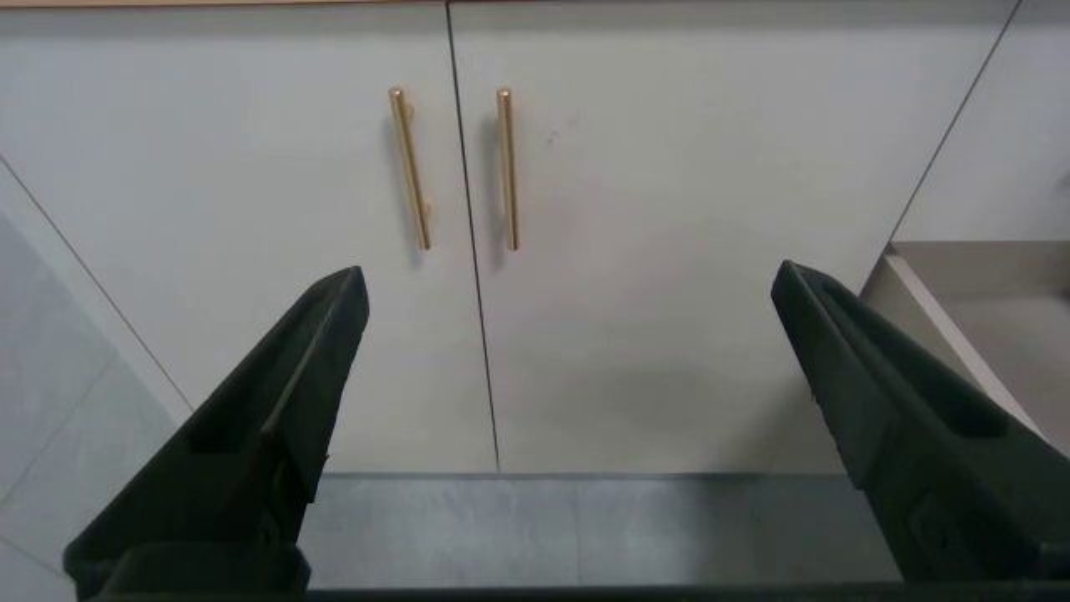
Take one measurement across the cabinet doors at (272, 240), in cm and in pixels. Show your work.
True span ≈ 37.7 cm
Edge pixels: (69, 245), (469, 237)
Span in the image = √((469 - 69)² + (245 - 237)²) = 400 px
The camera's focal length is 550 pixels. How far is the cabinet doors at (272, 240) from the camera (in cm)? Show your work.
Depth = focal length · true span / span in the image = 550 · 37.7 / 400 = 51.8 cm
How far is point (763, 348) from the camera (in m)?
0.64
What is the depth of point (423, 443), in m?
0.77
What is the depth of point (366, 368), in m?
0.65
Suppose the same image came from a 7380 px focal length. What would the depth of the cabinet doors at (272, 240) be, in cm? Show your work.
Depth = focal length · true span / span in the image = 7380 · 37.7 / 400 = 695.6 cm
